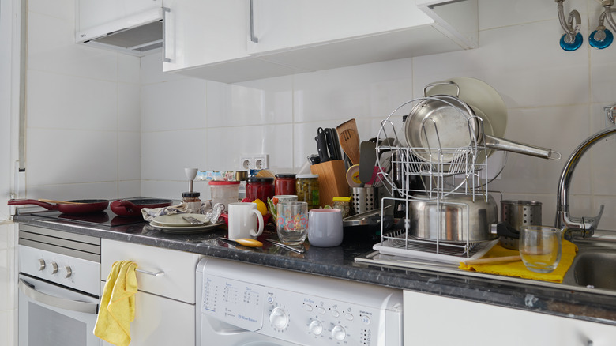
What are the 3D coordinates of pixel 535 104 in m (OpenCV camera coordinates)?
(0.69, -0.21, 1.24)

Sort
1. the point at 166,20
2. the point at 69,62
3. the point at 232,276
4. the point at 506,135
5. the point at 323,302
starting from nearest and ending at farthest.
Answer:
the point at 323,302, the point at 232,276, the point at 506,135, the point at 166,20, the point at 69,62

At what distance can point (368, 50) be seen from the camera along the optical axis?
1358 mm

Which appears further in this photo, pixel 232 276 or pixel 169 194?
pixel 169 194

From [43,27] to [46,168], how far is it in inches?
26.3

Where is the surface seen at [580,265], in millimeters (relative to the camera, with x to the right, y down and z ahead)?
(637, 215, 952)

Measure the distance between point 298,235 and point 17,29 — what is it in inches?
65.8

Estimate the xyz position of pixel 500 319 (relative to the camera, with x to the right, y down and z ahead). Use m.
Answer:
(0.34, 0.26, 0.72)

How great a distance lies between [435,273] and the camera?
82 centimetres

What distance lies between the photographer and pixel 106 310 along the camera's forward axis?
1235 millimetres

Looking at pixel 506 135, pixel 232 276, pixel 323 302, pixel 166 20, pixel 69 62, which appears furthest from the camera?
pixel 69 62

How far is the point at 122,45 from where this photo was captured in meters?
2.12

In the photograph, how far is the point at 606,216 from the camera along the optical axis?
1.15 m

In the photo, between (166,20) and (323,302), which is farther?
(166,20)

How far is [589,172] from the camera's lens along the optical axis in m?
1.17

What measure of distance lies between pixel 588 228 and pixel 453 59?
0.66 meters

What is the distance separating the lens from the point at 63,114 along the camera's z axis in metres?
2.00

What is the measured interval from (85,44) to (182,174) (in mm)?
812

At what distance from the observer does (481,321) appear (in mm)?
734

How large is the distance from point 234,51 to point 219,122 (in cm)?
60

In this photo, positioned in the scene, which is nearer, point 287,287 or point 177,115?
point 287,287

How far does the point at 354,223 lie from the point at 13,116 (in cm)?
166

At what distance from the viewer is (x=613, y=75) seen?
44.5 inches
